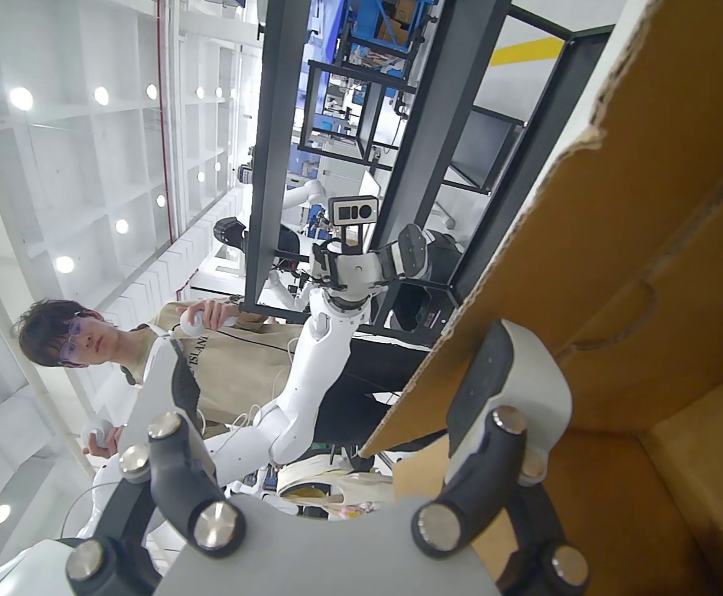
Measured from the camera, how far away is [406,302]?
151.5 cm

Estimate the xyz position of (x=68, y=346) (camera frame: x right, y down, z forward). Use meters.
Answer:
(-0.813, 0.136, 0.742)

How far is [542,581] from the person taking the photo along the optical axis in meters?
0.061

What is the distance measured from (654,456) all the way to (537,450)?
0.277 m

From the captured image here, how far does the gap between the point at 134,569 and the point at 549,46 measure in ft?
6.597

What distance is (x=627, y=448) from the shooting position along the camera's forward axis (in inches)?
9.75

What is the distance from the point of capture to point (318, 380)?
525 millimetres

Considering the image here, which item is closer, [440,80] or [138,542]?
[138,542]

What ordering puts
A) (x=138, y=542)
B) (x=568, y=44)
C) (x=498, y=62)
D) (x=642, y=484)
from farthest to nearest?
(x=498, y=62) → (x=568, y=44) → (x=642, y=484) → (x=138, y=542)

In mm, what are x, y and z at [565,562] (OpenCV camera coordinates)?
(46, 59, 63)

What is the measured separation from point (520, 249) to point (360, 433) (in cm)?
87.0

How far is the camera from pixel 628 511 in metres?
0.209

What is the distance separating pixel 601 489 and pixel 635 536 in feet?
0.114

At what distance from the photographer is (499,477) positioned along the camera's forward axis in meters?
0.066

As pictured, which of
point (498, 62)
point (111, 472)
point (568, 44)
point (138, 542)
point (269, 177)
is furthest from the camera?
point (498, 62)

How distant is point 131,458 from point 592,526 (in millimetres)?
278

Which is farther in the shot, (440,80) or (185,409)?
(440,80)

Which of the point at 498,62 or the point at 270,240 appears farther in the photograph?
the point at 498,62

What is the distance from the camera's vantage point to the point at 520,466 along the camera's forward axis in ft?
0.227

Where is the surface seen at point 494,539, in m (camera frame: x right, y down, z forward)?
(0.088, 0.161, 0.192)

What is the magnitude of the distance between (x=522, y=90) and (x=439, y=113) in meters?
1.284

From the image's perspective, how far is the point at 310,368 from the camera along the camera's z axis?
0.513 metres

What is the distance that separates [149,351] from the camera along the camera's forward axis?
2.720 feet
